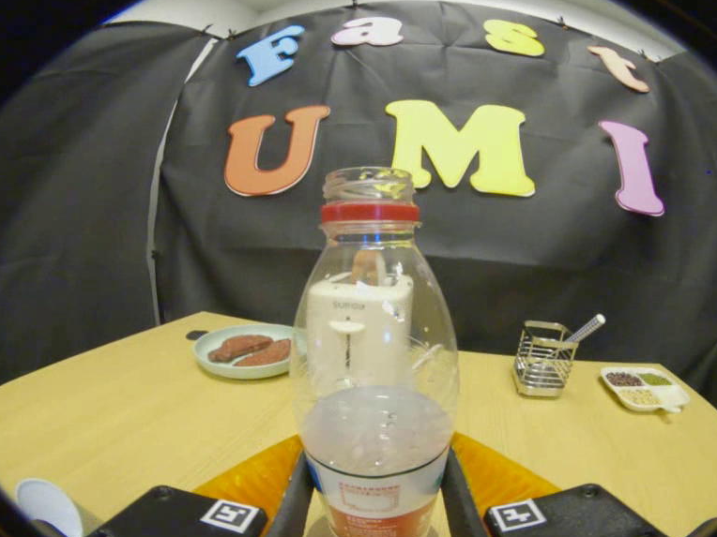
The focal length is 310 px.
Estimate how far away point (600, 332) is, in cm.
55.5
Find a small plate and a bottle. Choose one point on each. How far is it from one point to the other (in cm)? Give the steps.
Small plate: pixel (277, 332), depth ~ 57.7 cm
Bottle: pixel (373, 366), depth ~ 9.0 cm
Gap in the image plane ~ 19.2 cm
Depth gap = 57.7 - 9.0 = 48.7 cm
Straight-line distance = sqrt(gap in the image plane**2 + depth gap**2) = sqrt(19.2**2 + 48.7**2) = 52.3 cm
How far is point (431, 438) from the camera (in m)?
0.096
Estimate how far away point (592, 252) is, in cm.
52.3
